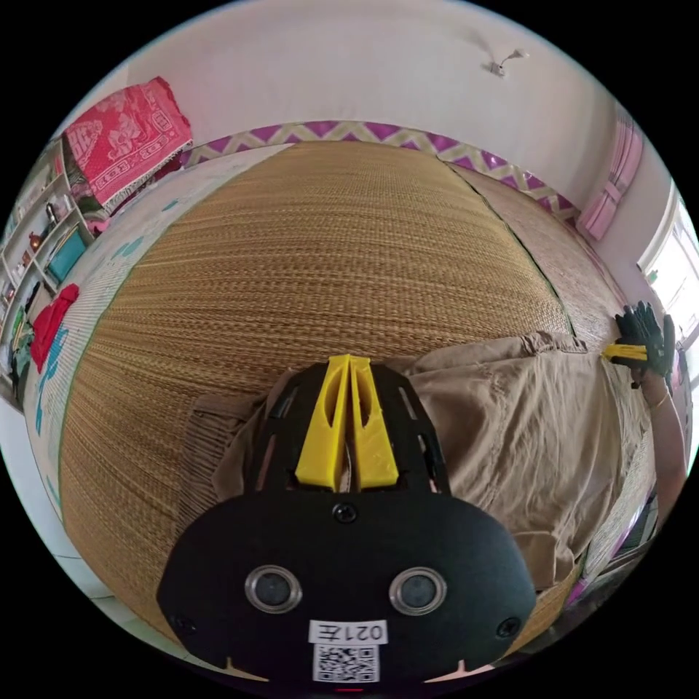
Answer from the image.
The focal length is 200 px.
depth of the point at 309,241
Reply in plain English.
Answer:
The range from the camera to the point at 309,241 is 444 mm.
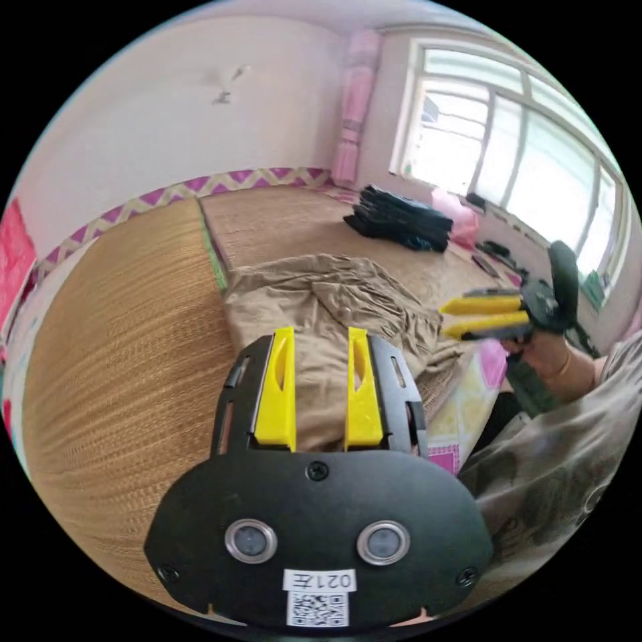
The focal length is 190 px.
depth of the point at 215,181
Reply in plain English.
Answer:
The range from the camera to the point at 215,181 is 1616 mm.
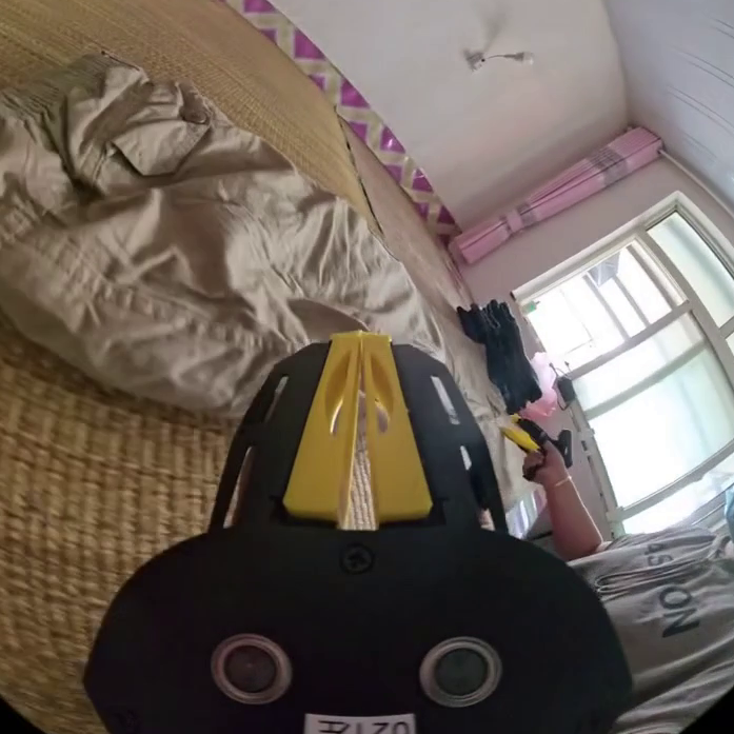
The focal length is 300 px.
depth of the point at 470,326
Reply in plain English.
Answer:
The range from the camera to the point at 470,326 is 1410 mm.
